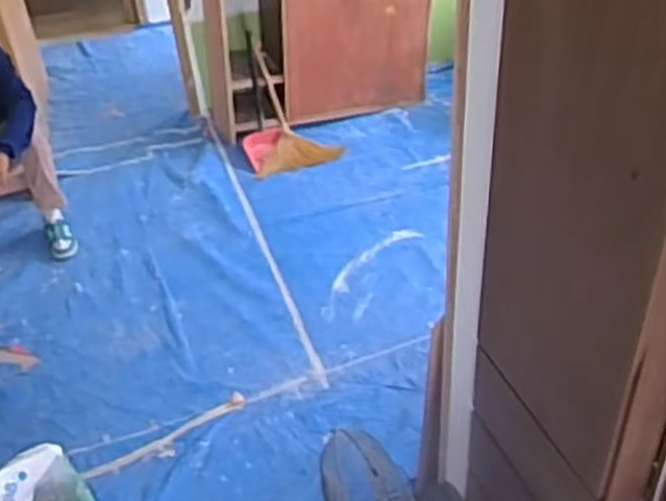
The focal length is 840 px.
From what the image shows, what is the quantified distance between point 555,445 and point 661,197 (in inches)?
25.22

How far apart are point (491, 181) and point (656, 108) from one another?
1.679 feet

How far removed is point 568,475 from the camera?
5.062 ft

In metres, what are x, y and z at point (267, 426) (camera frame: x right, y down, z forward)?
(-0.217, 0.583, 2.764)

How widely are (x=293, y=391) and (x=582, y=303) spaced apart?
1.653m

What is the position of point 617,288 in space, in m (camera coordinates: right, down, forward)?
(0.440, 0.058, 1.264)

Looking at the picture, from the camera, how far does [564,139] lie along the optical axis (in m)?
1.312

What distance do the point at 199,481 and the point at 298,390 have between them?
466mm

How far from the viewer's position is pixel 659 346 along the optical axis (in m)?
1.212

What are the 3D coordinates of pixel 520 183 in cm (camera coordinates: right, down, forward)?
(33.0, -11.8, 146.7)

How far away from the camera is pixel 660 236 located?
3.653ft

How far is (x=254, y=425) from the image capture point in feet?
9.116

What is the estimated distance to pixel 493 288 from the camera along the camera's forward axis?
5.451ft

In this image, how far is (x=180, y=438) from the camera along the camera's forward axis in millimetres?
2736

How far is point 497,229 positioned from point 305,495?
1259 millimetres

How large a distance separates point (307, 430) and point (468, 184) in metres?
1.348

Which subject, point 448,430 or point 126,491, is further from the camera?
point 126,491

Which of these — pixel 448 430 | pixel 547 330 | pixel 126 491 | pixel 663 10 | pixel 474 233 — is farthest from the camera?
pixel 126 491

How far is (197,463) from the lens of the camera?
267.4 centimetres

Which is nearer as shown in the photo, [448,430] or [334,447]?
[334,447]

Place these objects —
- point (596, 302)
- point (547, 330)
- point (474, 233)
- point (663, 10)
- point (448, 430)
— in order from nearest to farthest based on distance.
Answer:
point (663, 10) → point (596, 302) → point (547, 330) → point (474, 233) → point (448, 430)

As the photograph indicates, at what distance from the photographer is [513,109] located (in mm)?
1425
